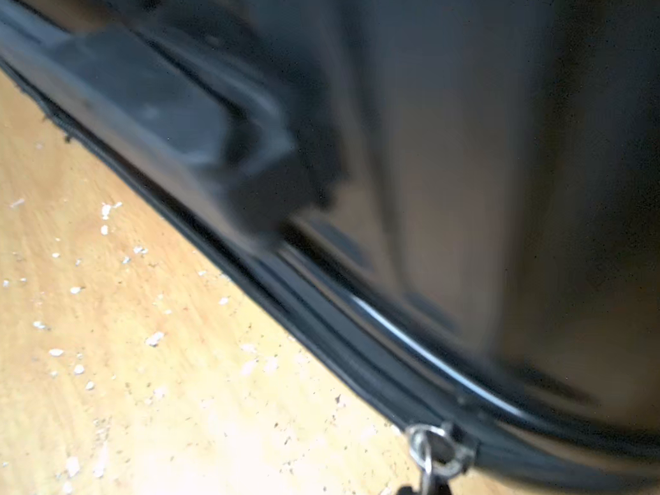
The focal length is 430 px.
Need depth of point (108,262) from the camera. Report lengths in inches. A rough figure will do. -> 11 in
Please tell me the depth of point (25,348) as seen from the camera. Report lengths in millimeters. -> 264 mm
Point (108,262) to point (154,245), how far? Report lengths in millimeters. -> 28 mm
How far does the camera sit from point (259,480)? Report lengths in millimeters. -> 194 mm
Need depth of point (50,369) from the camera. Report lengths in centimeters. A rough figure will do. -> 25 cm
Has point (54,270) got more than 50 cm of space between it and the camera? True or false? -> false
